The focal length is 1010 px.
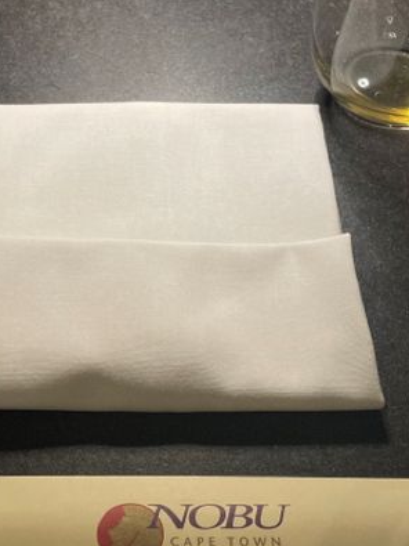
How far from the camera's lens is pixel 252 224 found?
1.73 feet

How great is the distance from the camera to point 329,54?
1.87 feet

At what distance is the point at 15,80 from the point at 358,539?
0.34m

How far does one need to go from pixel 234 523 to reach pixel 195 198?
0.58 ft

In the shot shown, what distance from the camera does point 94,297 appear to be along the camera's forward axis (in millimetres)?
486

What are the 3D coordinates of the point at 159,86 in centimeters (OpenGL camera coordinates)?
(-3, 11, -61)

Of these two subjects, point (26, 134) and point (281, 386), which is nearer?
point (281, 386)

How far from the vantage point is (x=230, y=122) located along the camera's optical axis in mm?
571

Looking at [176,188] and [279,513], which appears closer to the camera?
[279,513]

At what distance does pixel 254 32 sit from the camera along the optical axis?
65 cm

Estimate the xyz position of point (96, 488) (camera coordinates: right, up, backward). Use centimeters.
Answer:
(-5, -9, -44)

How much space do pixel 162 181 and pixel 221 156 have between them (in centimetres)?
4

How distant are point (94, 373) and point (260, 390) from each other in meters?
0.08

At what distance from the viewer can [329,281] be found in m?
0.50

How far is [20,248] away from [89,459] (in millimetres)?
110

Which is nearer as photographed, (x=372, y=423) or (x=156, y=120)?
(x=372, y=423)

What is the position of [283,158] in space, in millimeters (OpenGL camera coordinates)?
(43, 63, -556)

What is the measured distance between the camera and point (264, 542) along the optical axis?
43 centimetres

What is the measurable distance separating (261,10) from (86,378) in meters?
0.32

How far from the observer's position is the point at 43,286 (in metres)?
0.49

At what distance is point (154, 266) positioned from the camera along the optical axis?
19.6 inches
